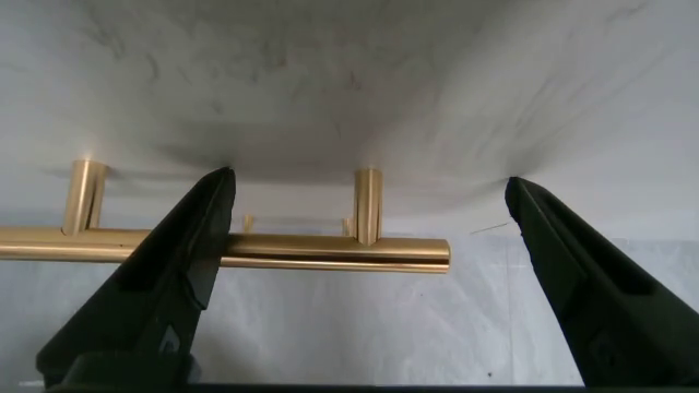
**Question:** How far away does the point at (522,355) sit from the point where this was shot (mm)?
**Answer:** Roughly 494 millimetres from the viewpoint.

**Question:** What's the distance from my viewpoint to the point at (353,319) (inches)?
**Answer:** Maybe 20.1 inches.

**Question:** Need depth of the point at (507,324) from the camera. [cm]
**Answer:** 50.3 centimetres from the camera.

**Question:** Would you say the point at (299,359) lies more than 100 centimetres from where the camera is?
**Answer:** No

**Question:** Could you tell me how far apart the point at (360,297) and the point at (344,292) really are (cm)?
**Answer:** 2.5 centimetres

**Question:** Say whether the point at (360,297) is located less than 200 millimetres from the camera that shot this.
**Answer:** No

